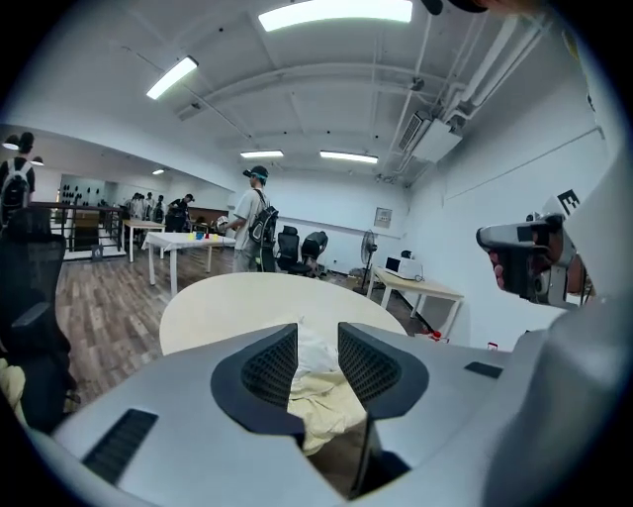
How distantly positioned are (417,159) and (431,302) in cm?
368.3

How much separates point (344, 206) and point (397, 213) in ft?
6.28

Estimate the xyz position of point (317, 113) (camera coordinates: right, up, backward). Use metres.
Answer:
(0.037, 3.272, -2.802)

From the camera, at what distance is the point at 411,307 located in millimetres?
3146

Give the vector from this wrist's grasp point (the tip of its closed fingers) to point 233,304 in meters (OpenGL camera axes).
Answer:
(-0.425, -0.215, -0.569)

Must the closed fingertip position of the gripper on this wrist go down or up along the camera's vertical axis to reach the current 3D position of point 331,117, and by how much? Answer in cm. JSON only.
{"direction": "up", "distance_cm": 325.6}

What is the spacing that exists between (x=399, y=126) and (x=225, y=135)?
5129mm

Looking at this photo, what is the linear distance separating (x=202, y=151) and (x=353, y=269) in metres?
6.77

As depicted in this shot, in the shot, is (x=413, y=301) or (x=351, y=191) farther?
(x=351, y=191)

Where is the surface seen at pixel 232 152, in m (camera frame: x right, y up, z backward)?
(-3.233, 3.859, -4.738)

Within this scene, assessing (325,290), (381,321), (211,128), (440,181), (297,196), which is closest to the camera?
(381,321)

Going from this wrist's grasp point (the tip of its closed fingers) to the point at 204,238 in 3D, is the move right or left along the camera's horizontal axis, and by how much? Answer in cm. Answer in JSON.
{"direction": "left", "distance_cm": 194.5}

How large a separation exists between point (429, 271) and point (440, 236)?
787 mm

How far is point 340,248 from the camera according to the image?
220.30 inches

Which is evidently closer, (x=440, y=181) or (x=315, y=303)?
(x=315, y=303)

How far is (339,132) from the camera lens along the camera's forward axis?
10.896ft

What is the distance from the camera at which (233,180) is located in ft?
18.46

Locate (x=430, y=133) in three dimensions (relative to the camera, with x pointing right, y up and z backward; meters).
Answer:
(1.938, 2.008, -1.765)

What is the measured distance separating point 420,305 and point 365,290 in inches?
61.90

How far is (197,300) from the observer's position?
1.952ft

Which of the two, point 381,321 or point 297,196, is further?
point 297,196

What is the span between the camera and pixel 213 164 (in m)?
4.42

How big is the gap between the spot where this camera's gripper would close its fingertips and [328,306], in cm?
85.2

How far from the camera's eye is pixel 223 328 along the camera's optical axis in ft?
1.61

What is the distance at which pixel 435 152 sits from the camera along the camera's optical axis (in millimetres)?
2168

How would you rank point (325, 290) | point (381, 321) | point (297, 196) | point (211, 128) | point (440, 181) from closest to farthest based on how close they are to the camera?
1. point (381, 321)
2. point (325, 290)
3. point (440, 181)
4. point (211, 128)
5. point (297, 196)

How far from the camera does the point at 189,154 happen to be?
340.5cm
